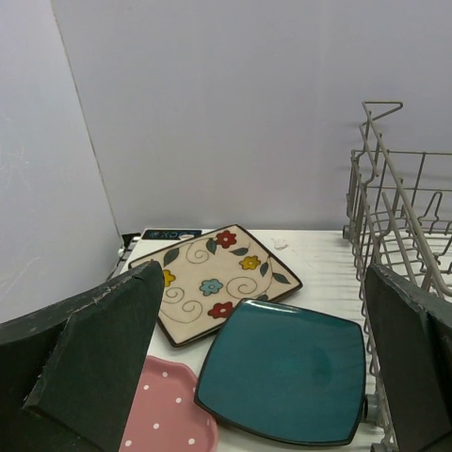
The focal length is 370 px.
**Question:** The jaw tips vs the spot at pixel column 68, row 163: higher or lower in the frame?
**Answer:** The jaw tips are lower in the frame.

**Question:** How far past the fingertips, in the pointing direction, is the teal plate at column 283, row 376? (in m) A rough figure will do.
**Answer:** 0.06 m along the approach axis.

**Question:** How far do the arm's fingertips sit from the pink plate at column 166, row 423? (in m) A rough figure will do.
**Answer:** approx 0.33 m

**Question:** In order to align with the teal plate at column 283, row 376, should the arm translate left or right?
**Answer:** The answer is right.

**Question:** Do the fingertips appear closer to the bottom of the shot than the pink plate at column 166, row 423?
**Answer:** No.

